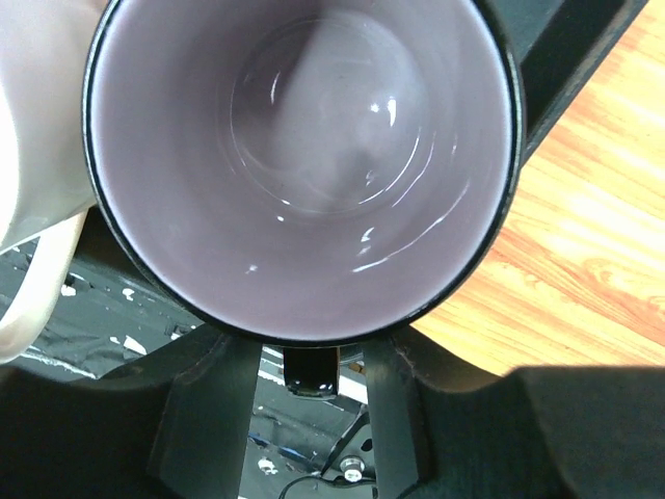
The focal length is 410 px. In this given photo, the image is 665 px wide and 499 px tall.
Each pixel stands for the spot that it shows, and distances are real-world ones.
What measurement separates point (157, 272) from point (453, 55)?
0.078 metres

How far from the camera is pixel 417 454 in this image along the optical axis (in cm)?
5.9

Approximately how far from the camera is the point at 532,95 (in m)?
0.140

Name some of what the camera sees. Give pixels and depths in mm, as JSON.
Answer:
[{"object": "handle", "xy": [312, 372], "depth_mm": 117}]

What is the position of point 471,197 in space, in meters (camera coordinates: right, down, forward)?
(0.031, -0.011, 0.087)

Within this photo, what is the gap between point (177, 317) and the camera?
7.99 inches

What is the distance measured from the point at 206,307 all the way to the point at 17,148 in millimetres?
50

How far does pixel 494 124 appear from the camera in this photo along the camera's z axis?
8.0 centimetres

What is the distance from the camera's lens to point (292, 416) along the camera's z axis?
8.99 inches

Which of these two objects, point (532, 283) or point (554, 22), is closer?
point (554, 22)

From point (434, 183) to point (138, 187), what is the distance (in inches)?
2.80

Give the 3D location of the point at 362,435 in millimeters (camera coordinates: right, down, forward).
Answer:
(18, 104, 223)

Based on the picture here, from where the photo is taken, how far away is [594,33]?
125 millimetres

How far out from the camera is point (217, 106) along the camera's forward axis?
114 millimetres

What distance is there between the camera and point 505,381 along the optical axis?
3.6cm

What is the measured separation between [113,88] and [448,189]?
7.6 cm

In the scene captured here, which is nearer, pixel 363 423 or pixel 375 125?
pixel 375 125

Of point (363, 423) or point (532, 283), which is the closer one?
point (532, 283)
